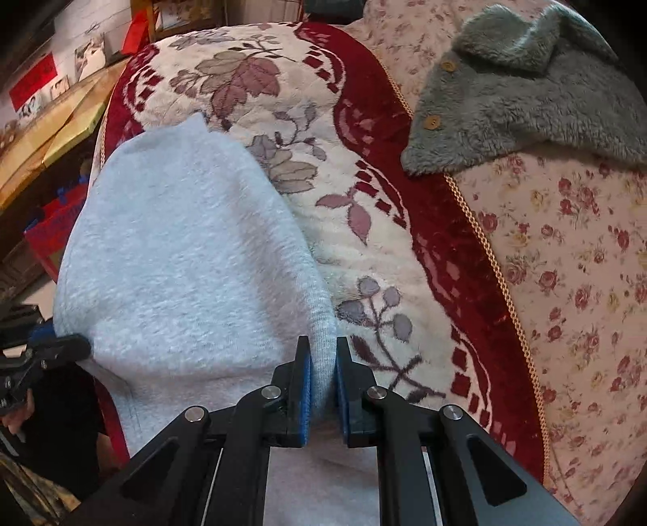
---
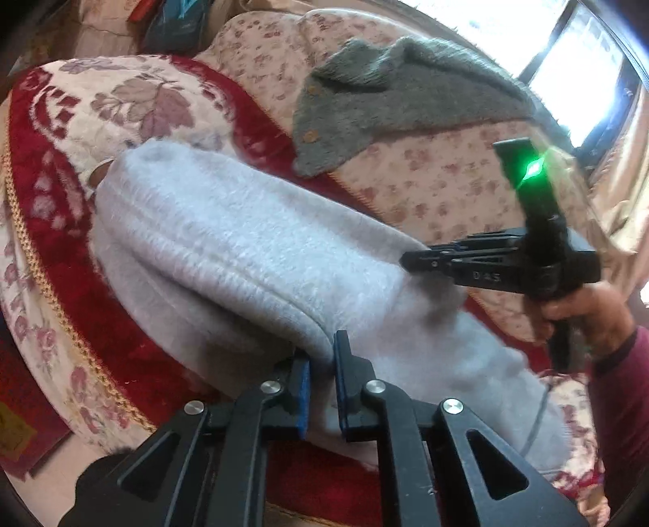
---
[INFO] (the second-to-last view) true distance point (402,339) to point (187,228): 8 in
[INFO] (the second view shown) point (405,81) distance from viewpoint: 16 in
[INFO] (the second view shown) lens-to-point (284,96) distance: 18 in
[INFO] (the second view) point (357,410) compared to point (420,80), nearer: Point (357,410)
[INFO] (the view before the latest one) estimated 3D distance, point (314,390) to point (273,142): 13 in
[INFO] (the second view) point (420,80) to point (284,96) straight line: 12 in
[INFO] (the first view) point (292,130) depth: 13 in
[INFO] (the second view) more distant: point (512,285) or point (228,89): Point (228,89)
